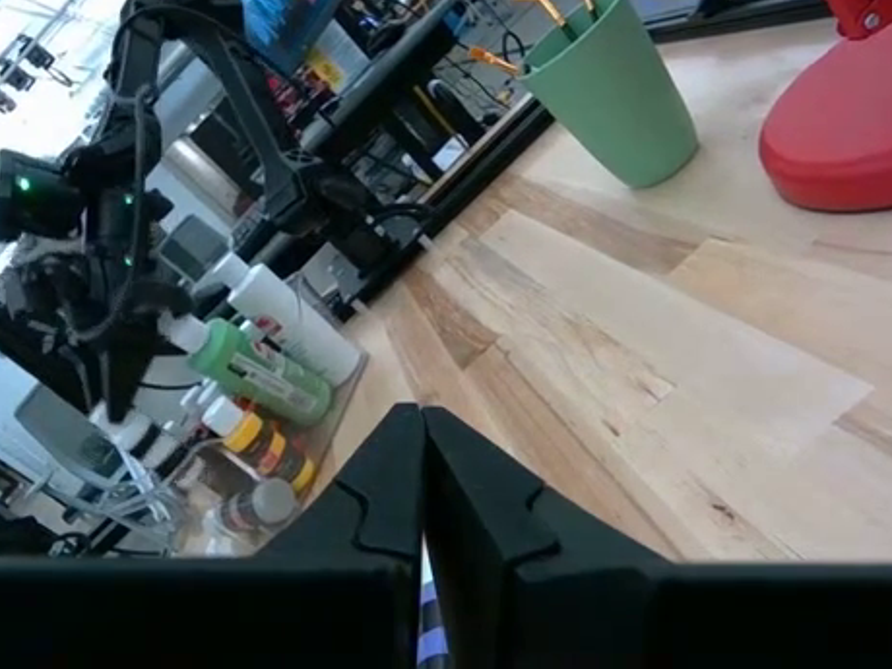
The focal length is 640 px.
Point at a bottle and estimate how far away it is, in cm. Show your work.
Location: (253, 371)
Endpoints: (229, 392), (257, 344)
Size in the image = √((257 - 229)² + (392 - 344)²) = 56 px
True size ≈ 5.2 cm
Distance from the camera = focal length × true size / size in the image = 640 × 5.2 / 56 = 59.4 cm
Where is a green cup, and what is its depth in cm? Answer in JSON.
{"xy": [598, 78], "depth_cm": 40.7}
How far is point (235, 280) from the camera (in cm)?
61.2
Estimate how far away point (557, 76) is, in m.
0.412
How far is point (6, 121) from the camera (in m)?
4.129
